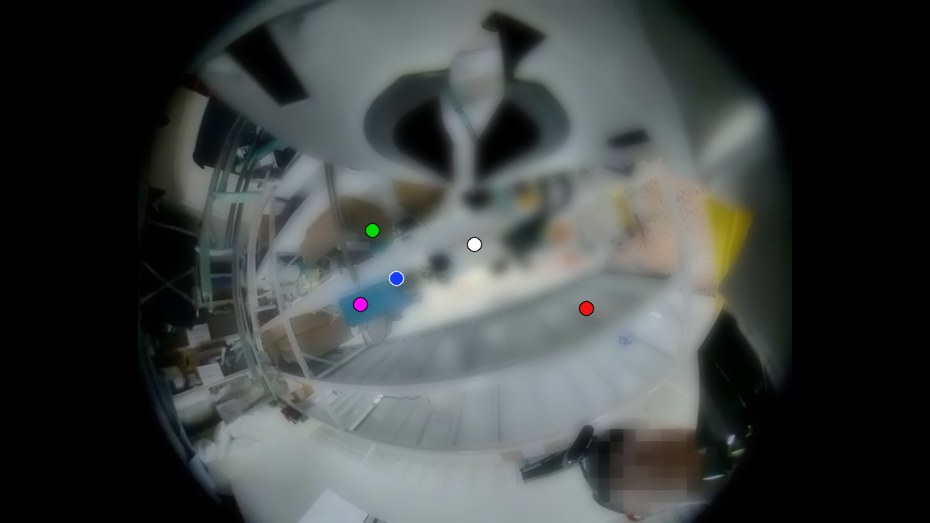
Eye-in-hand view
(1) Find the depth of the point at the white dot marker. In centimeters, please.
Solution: I'd say 41 cm.
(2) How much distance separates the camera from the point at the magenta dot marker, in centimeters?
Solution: Around 66 cm.
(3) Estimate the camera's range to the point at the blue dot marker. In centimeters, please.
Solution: It's 67 cm away.
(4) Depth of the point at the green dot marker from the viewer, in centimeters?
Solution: The camera is 65 cm from the point at the green dot marker.
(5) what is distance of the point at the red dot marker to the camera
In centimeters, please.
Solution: Close to 54 cm.
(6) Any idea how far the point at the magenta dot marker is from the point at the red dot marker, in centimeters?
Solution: About 104 cm.
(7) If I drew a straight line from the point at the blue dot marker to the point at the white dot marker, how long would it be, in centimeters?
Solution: The distance is about 44 cm.
